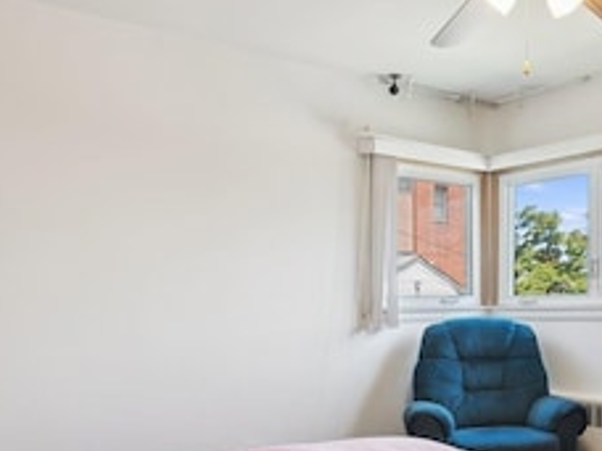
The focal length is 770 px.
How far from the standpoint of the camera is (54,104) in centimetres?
376

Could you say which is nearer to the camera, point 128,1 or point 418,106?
point 128,1

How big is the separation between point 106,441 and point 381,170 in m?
2.08

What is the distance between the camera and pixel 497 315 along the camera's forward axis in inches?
192

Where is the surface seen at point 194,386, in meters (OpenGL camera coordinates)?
(-0.51, -0.81, -3.90)

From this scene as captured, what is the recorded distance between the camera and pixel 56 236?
3695 millimetres

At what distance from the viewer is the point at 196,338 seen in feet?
12.9

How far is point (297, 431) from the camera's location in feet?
13.6

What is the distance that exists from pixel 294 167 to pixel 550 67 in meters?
1.53

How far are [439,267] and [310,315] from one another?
1.08m

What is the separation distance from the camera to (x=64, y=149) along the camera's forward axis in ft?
12.3

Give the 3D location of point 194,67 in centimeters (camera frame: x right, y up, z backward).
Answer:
(-47, 74, -410)

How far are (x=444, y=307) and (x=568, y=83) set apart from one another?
61.2 inches

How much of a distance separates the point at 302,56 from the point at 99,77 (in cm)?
104

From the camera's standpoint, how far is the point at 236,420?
398 cm

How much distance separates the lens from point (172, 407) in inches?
151

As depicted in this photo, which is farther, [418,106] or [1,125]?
[418,106]

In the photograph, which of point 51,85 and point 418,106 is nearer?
point 51,85

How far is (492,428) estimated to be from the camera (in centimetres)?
408

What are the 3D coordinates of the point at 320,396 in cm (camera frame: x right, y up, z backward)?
(12, -96, -423)

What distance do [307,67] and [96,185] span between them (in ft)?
4.41
